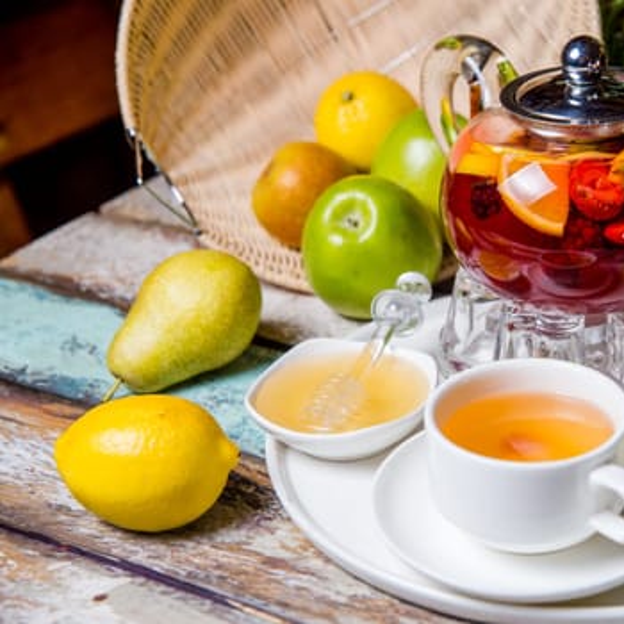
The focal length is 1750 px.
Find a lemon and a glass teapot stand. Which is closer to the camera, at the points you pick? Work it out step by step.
Lemon: at (145, 460), depth: about 81.6 cm
Glass teapot stand: at (594, 341), depth: about 92.4 cm
Comparison: 81.6 < 92.4
Closer: lemon
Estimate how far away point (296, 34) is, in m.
1.193
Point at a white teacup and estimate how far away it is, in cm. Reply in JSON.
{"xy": [541, 482], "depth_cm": 74.4}
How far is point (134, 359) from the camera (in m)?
0.954
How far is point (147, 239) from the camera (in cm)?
117.4
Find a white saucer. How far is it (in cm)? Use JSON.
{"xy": [526, 571], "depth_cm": 77.5}
